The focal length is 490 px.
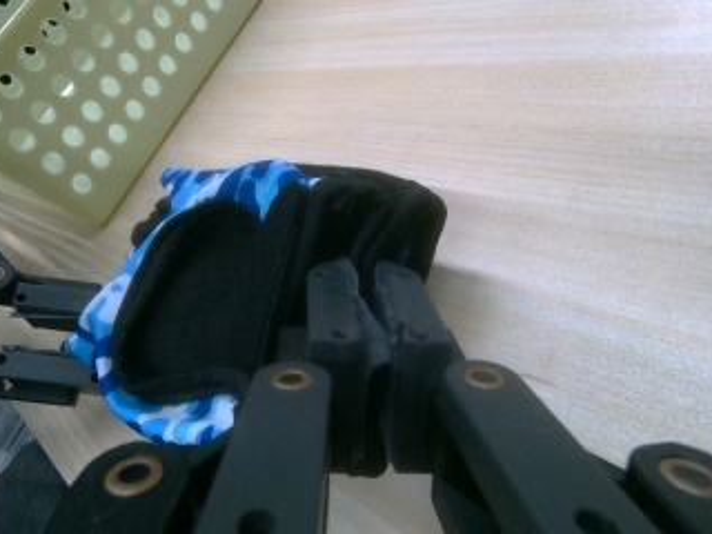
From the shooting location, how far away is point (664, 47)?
0.139 meters

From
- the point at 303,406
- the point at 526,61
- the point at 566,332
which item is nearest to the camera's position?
the point at 303,406

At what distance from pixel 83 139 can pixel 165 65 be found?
0.057 metres

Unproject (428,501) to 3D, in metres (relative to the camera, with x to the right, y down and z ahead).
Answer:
(0.015, 0.050, 0.104)

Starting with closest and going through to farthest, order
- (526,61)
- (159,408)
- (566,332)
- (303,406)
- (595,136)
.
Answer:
1. (303,406)
2. (159,408)
3. (566,332)
4. (595,136)
5. (526,61)

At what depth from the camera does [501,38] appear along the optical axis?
0.559 feet

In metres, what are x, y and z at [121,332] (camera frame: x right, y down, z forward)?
(-0.052, 0.014, 0.102)

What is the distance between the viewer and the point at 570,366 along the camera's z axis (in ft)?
0.357

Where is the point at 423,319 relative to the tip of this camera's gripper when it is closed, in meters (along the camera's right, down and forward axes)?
(0.012, 0.002, -0.033)

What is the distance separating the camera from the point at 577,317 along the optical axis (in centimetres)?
11.3

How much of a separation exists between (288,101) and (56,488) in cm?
25.4

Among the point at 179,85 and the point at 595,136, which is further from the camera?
the point at 179,85

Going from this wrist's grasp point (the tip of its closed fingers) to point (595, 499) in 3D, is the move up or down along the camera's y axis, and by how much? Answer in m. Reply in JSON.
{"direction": "down", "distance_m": 0.017}

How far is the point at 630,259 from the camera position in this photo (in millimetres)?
115

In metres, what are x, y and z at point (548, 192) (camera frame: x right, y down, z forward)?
(0.050, -0.020, 0.133)

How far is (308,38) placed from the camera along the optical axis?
23.3 cm

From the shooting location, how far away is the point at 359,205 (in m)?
0.098

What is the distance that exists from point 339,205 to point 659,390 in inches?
2.85

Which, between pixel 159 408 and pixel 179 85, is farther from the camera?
pixel 179 85

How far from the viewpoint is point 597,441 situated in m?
0.099

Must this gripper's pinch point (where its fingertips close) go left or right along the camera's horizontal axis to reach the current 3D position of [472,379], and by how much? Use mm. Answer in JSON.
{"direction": "right", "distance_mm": 18}

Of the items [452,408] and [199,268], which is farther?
[199,268]

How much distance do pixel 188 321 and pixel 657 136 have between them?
0.122 metres

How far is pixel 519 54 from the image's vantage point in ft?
0.535

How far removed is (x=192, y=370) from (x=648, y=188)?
0.113m

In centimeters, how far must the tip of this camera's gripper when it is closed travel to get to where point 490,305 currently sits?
3.6

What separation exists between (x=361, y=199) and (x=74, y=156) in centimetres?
17.8
